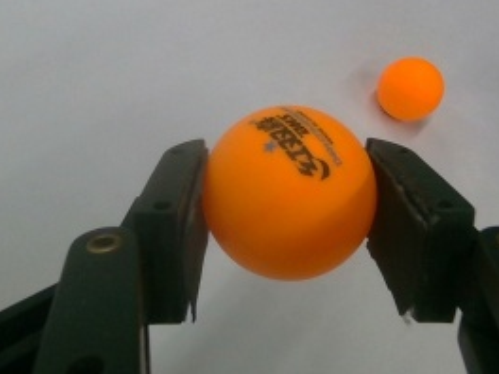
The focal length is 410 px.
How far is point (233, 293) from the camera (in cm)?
18.7
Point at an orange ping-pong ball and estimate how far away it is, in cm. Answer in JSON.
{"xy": [288, 197], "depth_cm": 6.9}
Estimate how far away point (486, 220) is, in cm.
24.9
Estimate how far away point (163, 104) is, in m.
0.23
